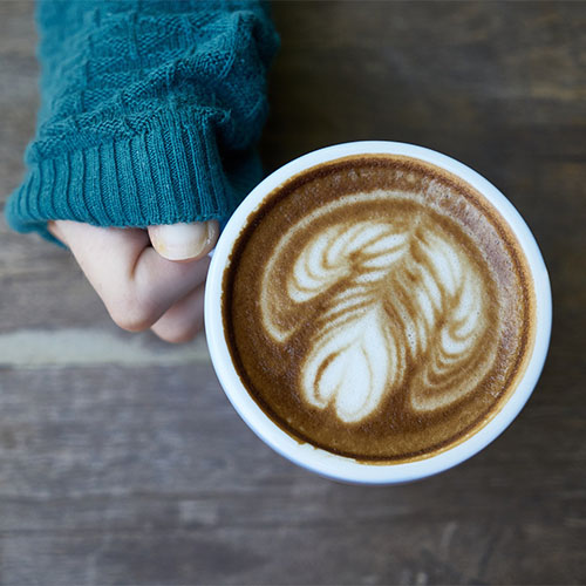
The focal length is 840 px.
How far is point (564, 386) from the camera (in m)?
0.311
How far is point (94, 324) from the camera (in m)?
0.319
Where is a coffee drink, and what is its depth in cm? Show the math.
Location: (379, 307)
Edges: (240, 234), (517, 382)
Apparent size = sqrt((517 - 240)^2 + (382 - 234)^2) = 314 px
Physical size ≈ 8.9 cm
Depth = focal length * physical size / apparent size = 840 * 8.9 / 314 = 23.8 cm
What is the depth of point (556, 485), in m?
0.308
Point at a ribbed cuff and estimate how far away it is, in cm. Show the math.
Location: (140, 179)
Edges: (8, 203), (257, 158)
Apparent size = sqrt((257 - 8)^2 + (203 - 158)^2) = 253 px
Physical size ≈ 7.5 cm
Depth = focal length * physical size / apparent size = 840 * 7.5 / 253 = 24.9 cm
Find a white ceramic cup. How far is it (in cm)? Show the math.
Location: (322, 456)
Edges: (231, 402), (533, 240)
Apparent size = sqrt((533 - 231)^2 + (402 - 240)^2) = 343 px
Physical size ≈ 9.5 cm
Depth = focal length * physical size / apparent size = 840 * 9.5 / 343 = 23.3 cm
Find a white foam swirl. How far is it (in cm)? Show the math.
Location: (381, 311)
Edges: (273, 254), (486, 367)
Apparent size = sqrt((486 - 273)^2 + (367 - 254)^2) = 241 px
Physical size ≈ 6.9 cm
Depth = focal length * physical size / apparent size = 840 * 6.9 / 241 = 24.0 cm
